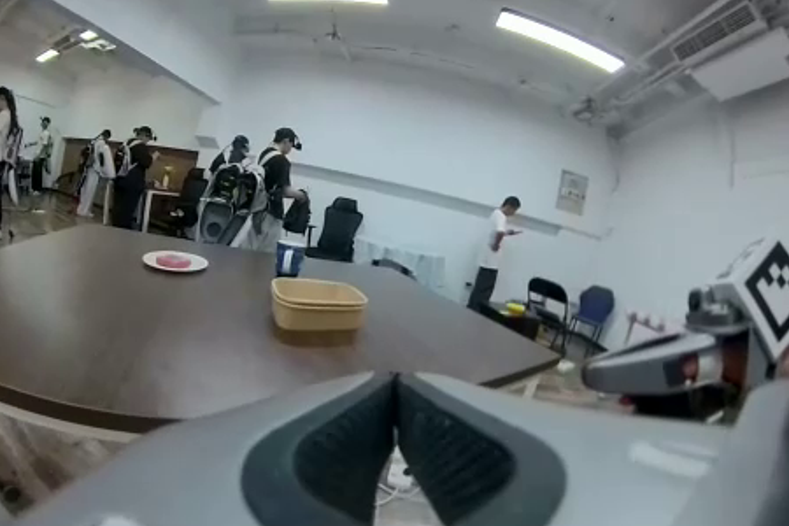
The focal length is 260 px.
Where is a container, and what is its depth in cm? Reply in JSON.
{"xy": [321, 305], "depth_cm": 44.7}
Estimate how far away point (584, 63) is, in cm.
227.1
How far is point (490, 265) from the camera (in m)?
2.93
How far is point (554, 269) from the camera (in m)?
3.32
